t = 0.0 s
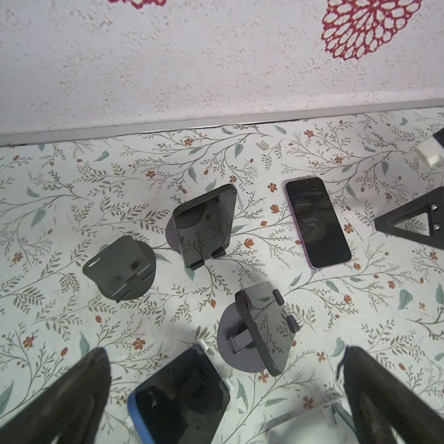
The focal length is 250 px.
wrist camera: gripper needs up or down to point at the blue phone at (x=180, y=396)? down
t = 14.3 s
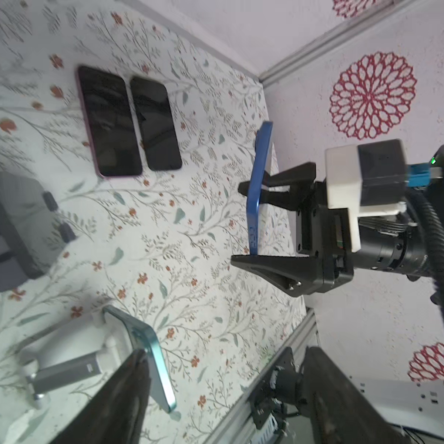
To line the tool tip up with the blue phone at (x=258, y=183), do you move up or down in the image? up
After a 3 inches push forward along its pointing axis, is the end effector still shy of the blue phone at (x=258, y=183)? yes
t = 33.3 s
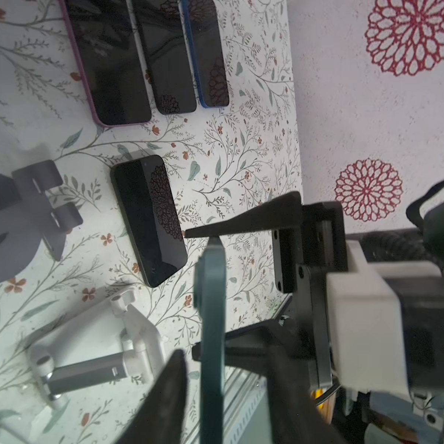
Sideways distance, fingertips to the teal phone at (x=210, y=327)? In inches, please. left 0.2 inches
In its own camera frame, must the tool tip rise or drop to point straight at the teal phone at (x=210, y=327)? up
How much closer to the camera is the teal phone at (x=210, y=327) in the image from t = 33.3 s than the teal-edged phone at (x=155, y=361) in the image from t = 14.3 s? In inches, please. 4.3 inches
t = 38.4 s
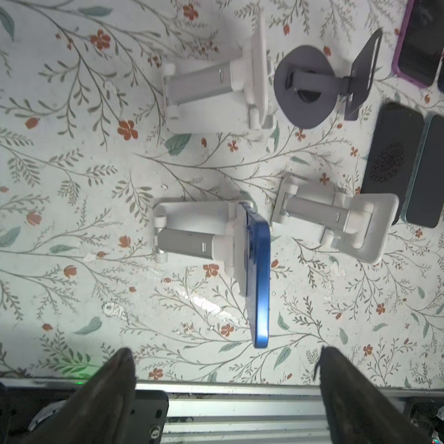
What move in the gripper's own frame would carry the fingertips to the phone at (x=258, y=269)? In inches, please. right 0.7 inches, up 0.3 inches and forward 1.8 inches
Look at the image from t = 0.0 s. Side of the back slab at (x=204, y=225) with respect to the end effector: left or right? left
